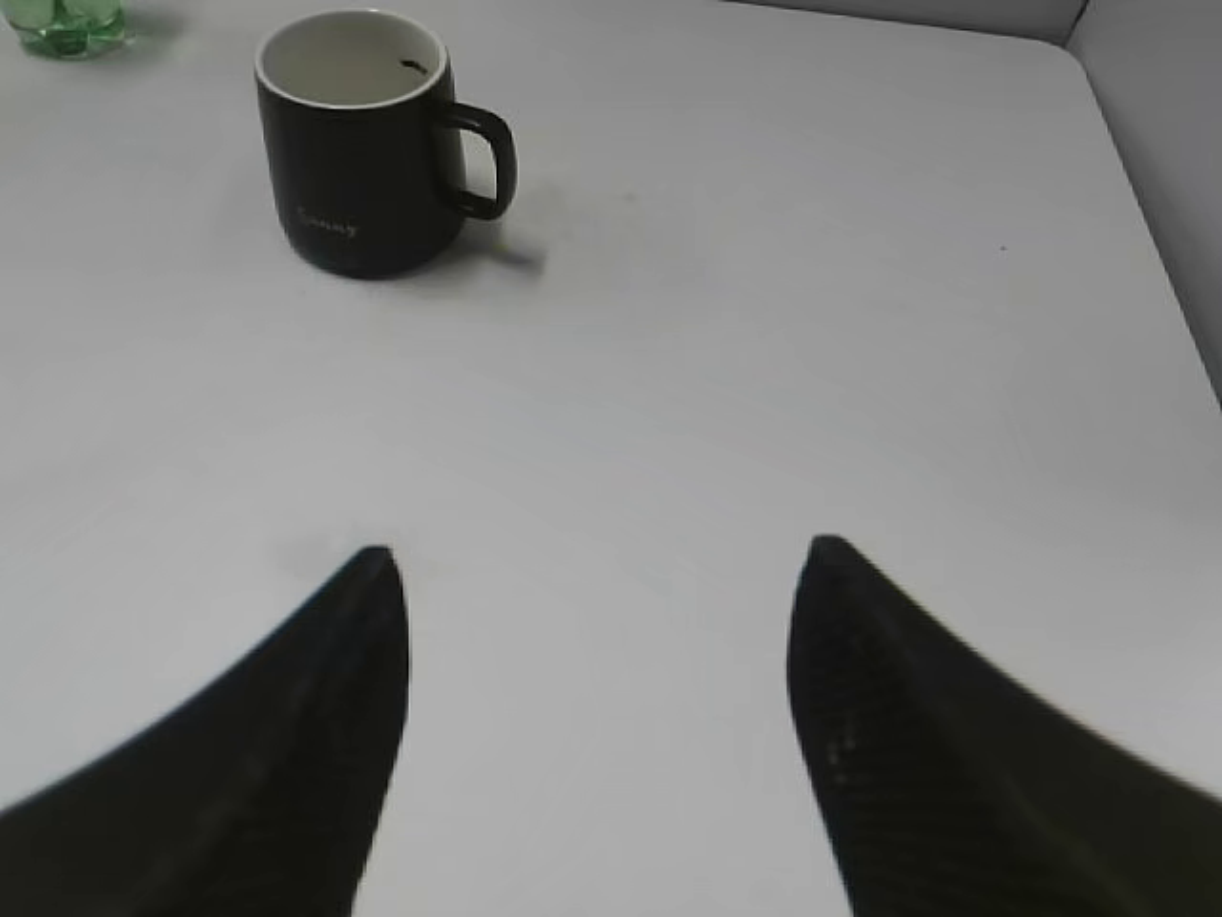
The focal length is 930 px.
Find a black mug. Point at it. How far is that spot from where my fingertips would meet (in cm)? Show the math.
Where the fingertips would meet: pixel (606, 620), depth: about 12.1 cm
Black mug: pixel (363, 115), depth: about 37.5 cm
Ahead = object depth - fingertip depth = 37.5 - 12.1 = 25.4 cm
Right of the fingertips: about -9.9 cm
Down from the fingertips: about -14.8 cm
Straight-line distance = sqrt(ahead^2 + right^2 + down^2) = sqrt(25.4^2 + (-9.9)^2 + (-14.8)^2) = 31.0 cm
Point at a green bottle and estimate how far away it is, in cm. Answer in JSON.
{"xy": [69, 29], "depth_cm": 51.7}
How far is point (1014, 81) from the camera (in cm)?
58.1
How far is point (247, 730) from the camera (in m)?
0.078
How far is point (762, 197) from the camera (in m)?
0.493
